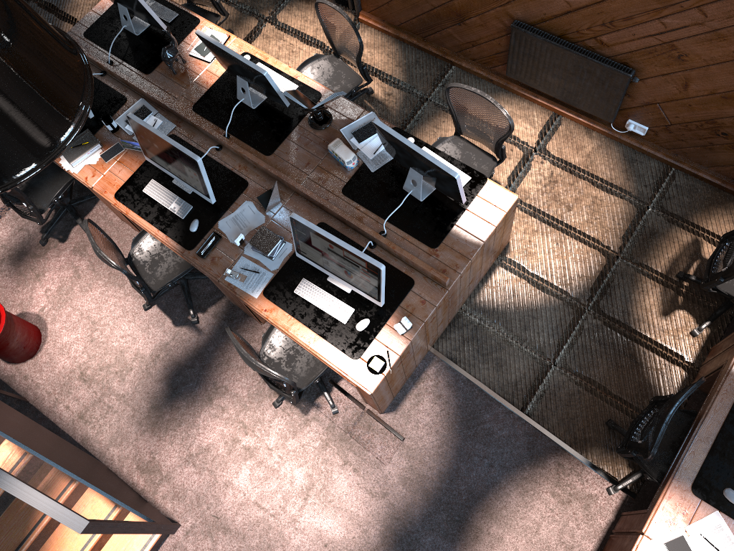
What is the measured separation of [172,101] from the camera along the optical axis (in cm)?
516

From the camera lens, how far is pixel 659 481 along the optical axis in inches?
154

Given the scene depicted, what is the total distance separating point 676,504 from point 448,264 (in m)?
1.97

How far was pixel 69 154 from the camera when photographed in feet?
16.4

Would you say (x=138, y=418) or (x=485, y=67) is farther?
(x=485, y=67)

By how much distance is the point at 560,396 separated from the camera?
15.3ft

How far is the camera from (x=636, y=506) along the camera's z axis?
14.1ft

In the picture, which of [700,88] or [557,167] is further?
[557,167]

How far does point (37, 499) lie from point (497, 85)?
4.74 meters

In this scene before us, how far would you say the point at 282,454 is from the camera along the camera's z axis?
472 centimetres

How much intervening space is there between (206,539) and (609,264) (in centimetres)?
366

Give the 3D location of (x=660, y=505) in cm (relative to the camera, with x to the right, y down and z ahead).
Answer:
(168, 131, 363)

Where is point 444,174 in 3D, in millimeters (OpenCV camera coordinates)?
(488, -637, 4023)

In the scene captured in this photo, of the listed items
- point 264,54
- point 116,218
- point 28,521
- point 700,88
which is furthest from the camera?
point 116,218

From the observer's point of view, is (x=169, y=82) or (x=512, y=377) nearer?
(x=512, y=377)

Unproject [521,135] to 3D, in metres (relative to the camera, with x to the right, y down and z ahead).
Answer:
(1.34, -1.21, 5.51)

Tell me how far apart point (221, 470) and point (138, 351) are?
122 centimetres

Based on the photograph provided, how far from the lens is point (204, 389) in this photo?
16.3 feet

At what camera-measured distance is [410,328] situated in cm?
419

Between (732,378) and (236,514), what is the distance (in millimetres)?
3424

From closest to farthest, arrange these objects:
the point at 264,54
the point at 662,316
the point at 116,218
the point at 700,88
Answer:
the point at 700,88
the point at 662,316
the point at 264,54
the point at 116,218

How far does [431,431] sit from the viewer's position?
15.3 feet

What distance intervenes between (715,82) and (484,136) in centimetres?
159
